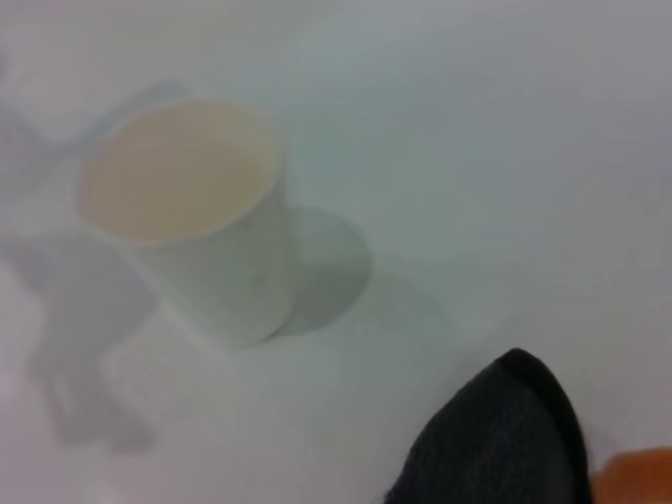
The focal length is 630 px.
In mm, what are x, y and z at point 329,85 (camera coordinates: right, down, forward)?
(-8, -100, 381)

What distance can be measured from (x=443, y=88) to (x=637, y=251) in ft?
0.473

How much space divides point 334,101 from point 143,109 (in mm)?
119

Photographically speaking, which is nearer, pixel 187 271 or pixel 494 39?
pixel 187 271

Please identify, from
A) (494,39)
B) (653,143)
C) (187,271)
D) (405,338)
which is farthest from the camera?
(494,39)

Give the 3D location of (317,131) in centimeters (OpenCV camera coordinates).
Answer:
(-1.4, -6.9, 35.7)

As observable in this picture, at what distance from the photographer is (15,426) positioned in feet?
0.892

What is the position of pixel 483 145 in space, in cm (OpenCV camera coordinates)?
(7.3, -5.6, 33.2)

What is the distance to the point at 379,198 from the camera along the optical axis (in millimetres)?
320

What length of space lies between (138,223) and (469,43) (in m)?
0.242

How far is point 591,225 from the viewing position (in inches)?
11.48

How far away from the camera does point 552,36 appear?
0.378 m

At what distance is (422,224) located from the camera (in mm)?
306

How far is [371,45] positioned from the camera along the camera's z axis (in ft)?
1.311

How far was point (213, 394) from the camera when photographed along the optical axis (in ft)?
0.875

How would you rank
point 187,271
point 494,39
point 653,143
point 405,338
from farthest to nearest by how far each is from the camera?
1. point 494,39
2. point 653,143
3. point 405,338
4. point 187,271

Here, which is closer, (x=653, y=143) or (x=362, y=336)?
(x=362, y=336)

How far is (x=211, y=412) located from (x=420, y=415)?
8.5 cm

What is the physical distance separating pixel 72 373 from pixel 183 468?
0.074 metres

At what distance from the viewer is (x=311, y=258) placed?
30.3 centimetres

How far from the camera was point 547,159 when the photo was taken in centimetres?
32.0

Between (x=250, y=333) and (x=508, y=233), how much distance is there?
127 millimetres

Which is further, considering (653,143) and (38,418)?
(653,143)
